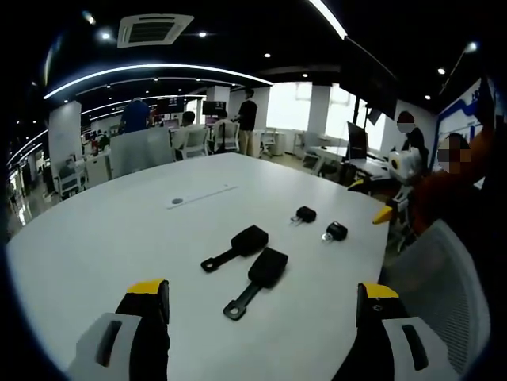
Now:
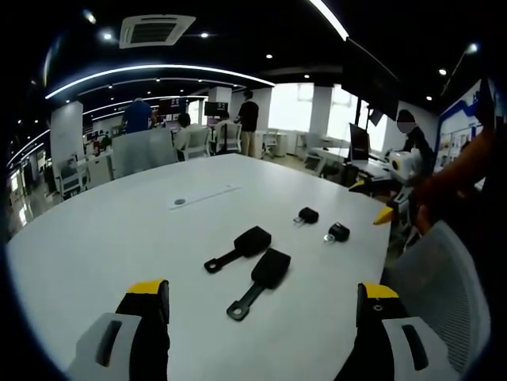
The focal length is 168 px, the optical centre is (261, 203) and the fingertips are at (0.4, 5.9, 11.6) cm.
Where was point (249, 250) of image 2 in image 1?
[246, 249]
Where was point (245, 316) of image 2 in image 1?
[242, 315]
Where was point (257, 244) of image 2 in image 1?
[254, 243]
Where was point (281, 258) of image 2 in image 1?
[278, 257]
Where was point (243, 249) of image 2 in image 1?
[240, 248]
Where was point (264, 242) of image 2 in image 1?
[261, 241]
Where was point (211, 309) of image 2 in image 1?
[209, 308]
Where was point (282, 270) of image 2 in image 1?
[279, 269]
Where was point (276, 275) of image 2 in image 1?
[273, 274]
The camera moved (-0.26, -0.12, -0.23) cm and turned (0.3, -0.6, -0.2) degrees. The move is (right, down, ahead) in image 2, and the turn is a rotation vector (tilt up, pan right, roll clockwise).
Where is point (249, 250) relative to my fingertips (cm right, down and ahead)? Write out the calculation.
In image 1: (246, 249)
Lens distortion: small
With the camera's turn undone = (246, 249) rotated by (-0.3, 0.6, 0.2) degrees = (248, 250)
Parallax in x = 248 − 249 = -1 px, too small to triangulate
Depth by eye ≈ 33.1 cm
Right of the camera ≈ -2.4 cm
Down from the camera ≈ 9.6 cm
Offset = (right, down, depth) − fingertips = (-2.4, 9.6, 33.1) − (0.4, 5.9, 11.6) = (-2.8, 3.7, 21.5) cm
Would closing now pinch that exact spot? no
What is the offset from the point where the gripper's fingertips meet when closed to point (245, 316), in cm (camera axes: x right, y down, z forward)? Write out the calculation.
In image 1: (242, 315)
Lens distortion: too large to triangulate
Depth by eye ≈ 21.8 cm
Right of the camera ≈ -2.4 cm
Down from the camera ≈ 17.6 cm
Offset = (right, down, depth) − fingertips = (-2.4, 17.6, 21.8) − (0.4, 5.9, 11.6) = (-2.8, 11.7, 10.2) cm
Would closing now pinch that exact spot? no
